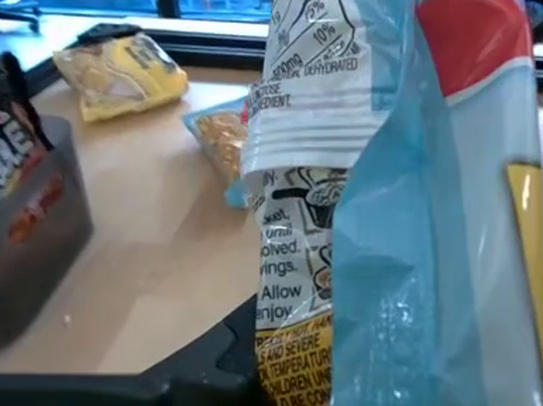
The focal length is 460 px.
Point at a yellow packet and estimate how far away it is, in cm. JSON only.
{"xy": [121, 72], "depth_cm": 49.2}
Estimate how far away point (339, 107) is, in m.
0.075
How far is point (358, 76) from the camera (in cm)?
7.6
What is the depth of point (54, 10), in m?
3.221
